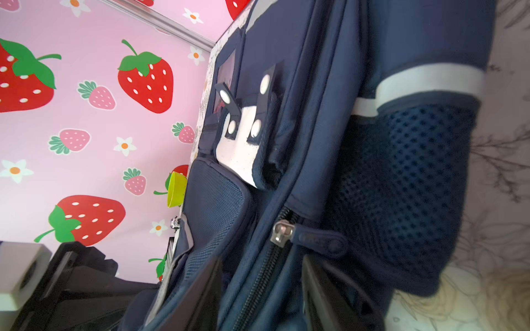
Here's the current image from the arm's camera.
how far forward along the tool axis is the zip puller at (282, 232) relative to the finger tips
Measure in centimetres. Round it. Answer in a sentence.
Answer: The remaining forward travel before the fingers are even with the zip puller is 1 cm.
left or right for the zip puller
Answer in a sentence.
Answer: Compared with the jaws, the zip puller is off to the right.
